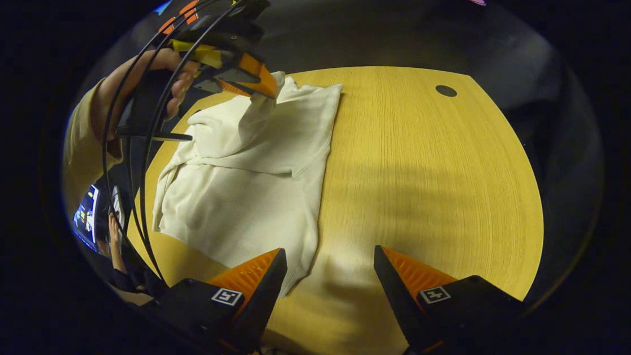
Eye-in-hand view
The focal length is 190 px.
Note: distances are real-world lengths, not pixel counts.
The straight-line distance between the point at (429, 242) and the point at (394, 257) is 11 cm.
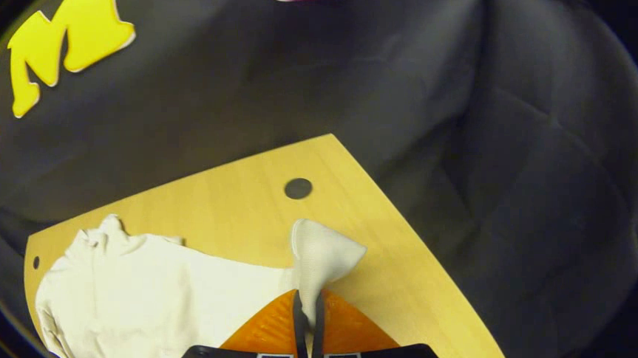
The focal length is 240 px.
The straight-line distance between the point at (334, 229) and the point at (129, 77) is 47 cm.
